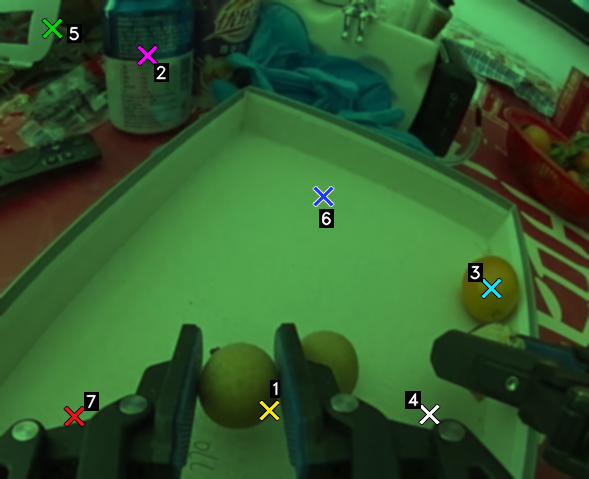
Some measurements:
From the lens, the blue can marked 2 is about 0.193 m away.
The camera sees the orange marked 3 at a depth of 0.169 m.
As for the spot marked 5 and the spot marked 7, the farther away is the spot marked 5.
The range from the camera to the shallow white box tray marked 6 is 0.223 m.
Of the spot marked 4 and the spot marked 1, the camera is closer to the spot marked 1.
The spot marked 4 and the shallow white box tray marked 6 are 0.139 m apart.
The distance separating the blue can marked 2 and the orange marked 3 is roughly 0.242 m.
